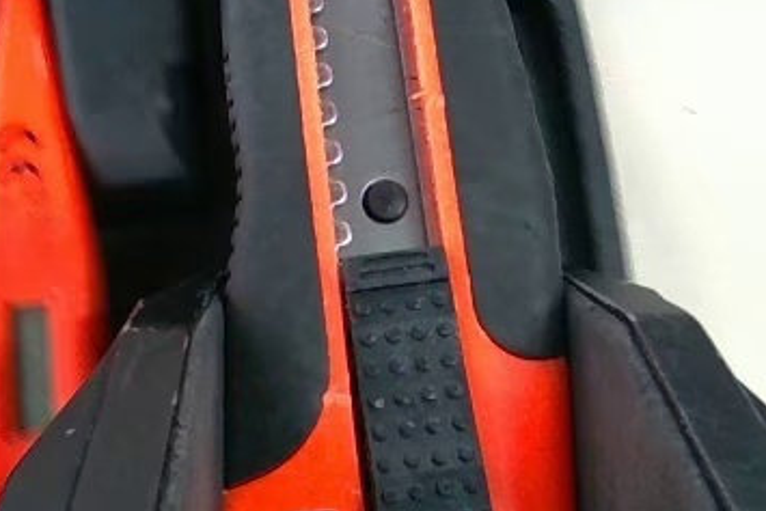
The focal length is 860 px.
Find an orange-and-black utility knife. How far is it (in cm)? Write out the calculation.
Pixel: (400, 402)
Edges: (235, 232), (556, 232)
Size in pixels = 556 - 235 = 321 px
True size ≈ 3.7 cm
Depth = focal length · true size / size in pixels = 860 · 3.7 / 321 = 9.9 cm
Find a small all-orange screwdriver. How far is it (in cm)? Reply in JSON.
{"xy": [37, 337], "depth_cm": 10.8}
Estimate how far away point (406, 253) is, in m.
0.096
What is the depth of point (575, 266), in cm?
10.3
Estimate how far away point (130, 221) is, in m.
0.125
